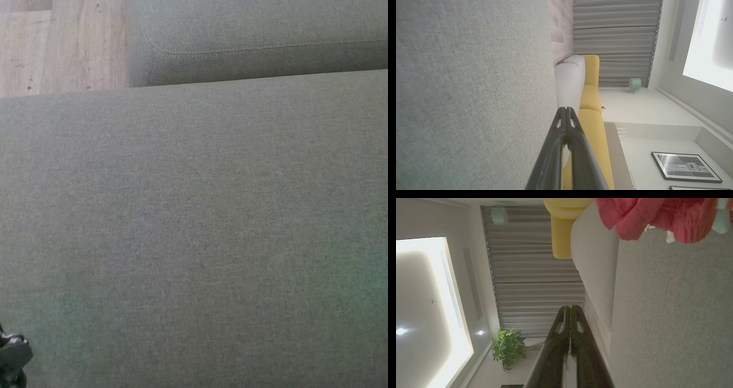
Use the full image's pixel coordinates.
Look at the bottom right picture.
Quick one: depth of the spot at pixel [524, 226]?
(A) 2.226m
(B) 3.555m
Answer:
B
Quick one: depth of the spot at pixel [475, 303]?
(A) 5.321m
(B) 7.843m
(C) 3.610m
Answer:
C
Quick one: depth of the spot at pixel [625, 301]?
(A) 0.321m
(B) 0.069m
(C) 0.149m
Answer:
A
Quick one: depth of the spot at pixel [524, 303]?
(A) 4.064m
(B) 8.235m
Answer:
A
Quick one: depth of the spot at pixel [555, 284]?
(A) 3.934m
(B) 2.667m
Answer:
A
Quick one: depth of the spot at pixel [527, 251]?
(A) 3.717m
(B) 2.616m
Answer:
A
